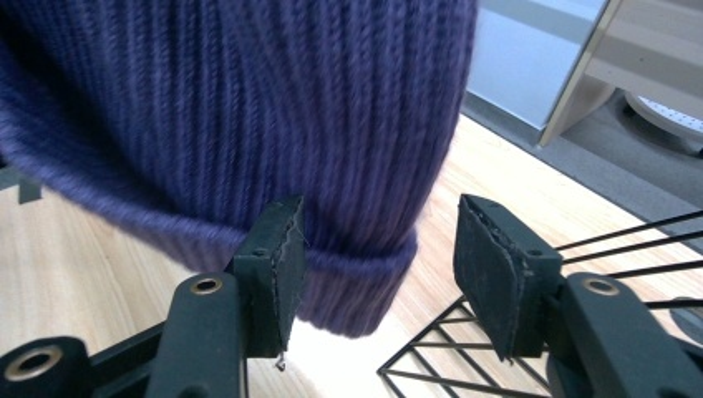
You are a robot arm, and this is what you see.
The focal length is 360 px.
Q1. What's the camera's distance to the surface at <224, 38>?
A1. 115 mm

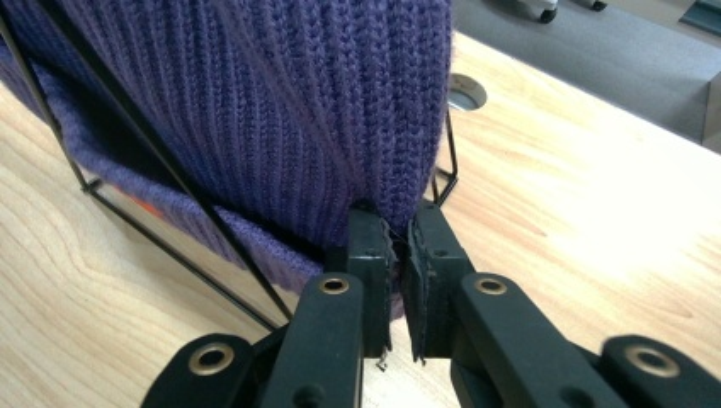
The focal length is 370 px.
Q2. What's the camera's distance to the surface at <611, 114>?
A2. 336 mm

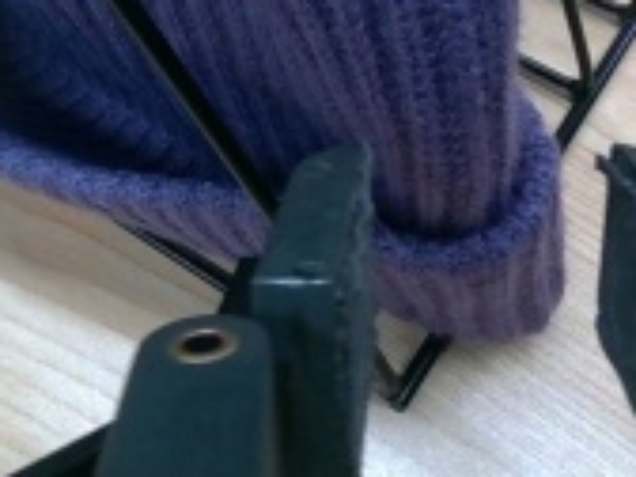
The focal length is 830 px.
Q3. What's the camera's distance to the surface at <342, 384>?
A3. 76 mm

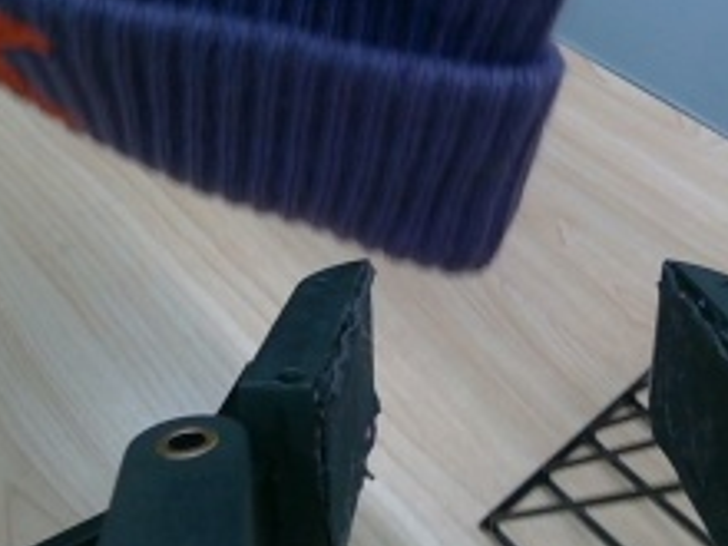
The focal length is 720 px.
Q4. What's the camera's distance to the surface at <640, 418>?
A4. 312 mm

